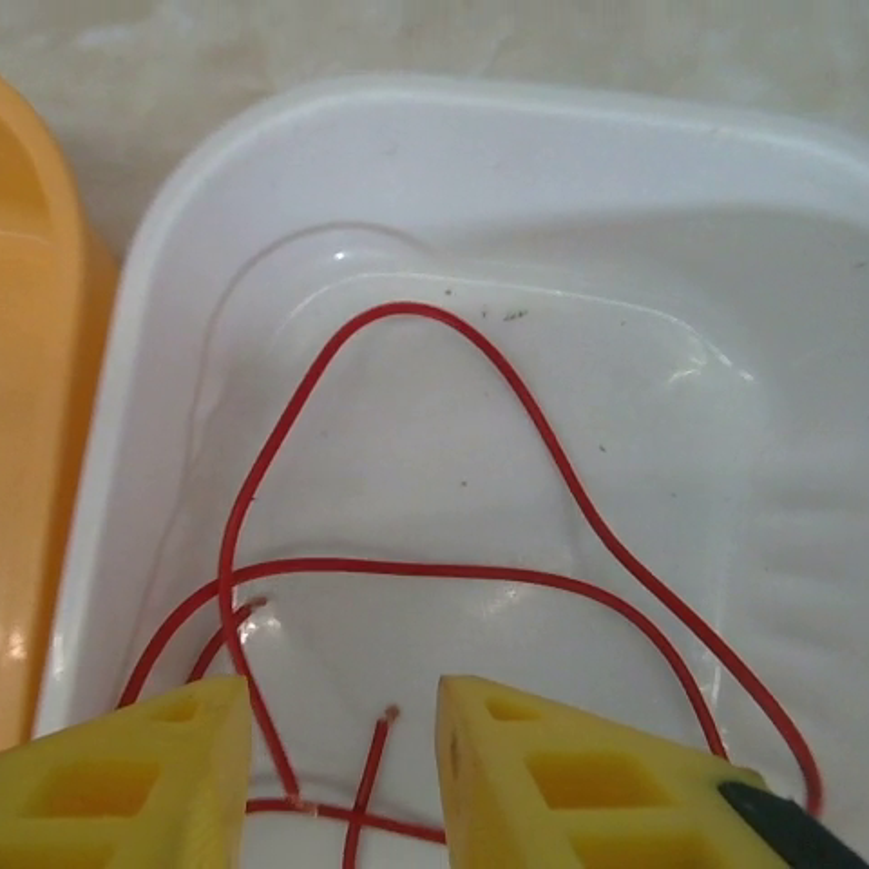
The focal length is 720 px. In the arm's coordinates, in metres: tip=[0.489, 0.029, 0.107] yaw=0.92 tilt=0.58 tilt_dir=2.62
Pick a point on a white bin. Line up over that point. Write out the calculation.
White bin: at (484, 145)
Spot straight below the gripper: (370, 622)
Error right in the picture ≈ 0.026 m
Error up in the picture ≈ 0.101 m
Picture right, in the arm's axes = (cos(yaw), sin(yaw)) = (cos(0.92), sin(0.92)) = (0.606, 0.796)
Picture up, in the arm's axes = (-sin(yaw), cos(yaw)) = (-0.796, 0.606)
Move = error right × picture right + error up × picture up = 0.026 × (0.606, 0.796) + 0.101 × (-0.796, 0.606) = (-0.065, 0.082) m
Goal = tip + move = (0.489, 0.029) + (-0.065, 0.082) = (0.424, 0.111) m
Distance to move = √((-0.065)² + 0.082²) = 0.105 m
Lined up before moving (within 0.02 m)? 0.105 ≥ 0.02, so no
